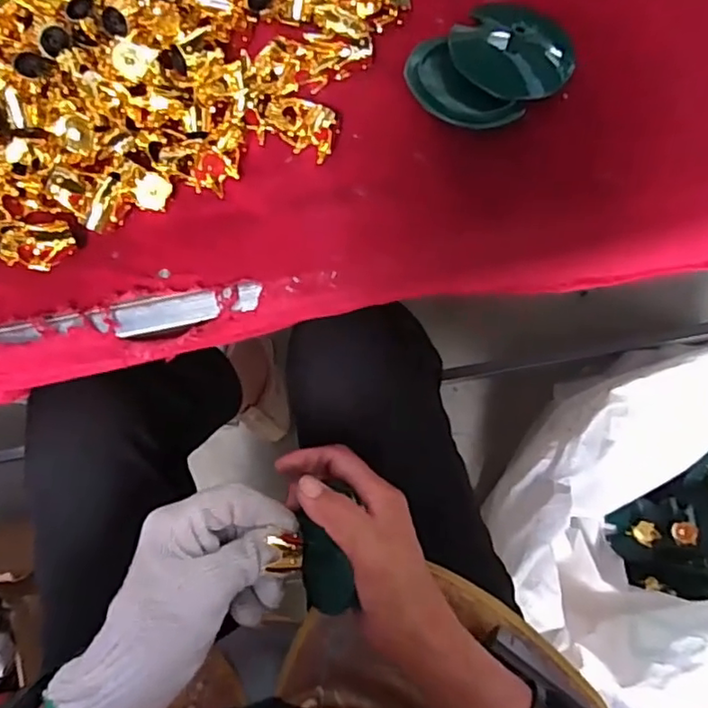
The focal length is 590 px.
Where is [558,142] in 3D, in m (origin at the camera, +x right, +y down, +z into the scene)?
(0.121, -0.127, 0.365)

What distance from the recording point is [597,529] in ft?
2.567

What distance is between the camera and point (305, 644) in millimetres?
402

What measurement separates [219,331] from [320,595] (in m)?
0.178

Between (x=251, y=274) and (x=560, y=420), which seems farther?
(x=560, y=420)

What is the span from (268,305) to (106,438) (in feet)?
0.770

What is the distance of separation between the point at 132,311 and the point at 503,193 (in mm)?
242

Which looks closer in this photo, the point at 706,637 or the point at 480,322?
the point at 706,637

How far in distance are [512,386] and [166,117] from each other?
73.9 centimetres

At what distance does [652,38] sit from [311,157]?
22.1 centimetres

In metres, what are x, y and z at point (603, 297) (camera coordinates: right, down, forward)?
(0.436, -0.100, 1.081)

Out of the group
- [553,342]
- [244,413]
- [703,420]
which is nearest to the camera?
[703,420]

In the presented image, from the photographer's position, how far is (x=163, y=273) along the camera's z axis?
0.380 m

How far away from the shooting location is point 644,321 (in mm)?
1041

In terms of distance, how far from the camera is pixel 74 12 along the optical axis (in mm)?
371

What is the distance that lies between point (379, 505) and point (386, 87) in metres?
0.267

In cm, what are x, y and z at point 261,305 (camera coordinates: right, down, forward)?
(-5.9, -3.0, 36.8)

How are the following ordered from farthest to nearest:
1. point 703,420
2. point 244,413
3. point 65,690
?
point 244,413
point 703,420
point 65,690

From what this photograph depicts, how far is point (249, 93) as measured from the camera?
37.0 cm

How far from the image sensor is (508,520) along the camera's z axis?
65.4cm

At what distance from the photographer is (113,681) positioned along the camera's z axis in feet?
1.019

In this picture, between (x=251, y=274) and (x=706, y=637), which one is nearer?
(x=251, y=274)

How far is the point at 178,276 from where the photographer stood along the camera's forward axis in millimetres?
373
